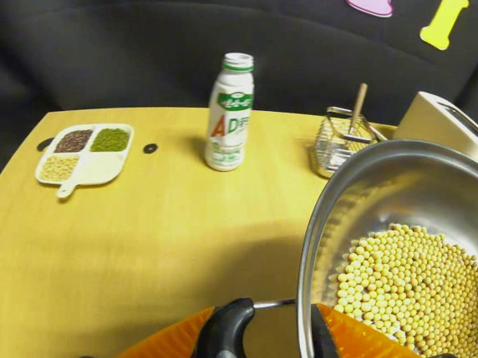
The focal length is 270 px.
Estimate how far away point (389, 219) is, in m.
0.213
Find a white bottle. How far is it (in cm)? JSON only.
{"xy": [230, 102], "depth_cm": 33.0}
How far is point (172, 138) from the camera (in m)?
0.462
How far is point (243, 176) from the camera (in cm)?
42.6
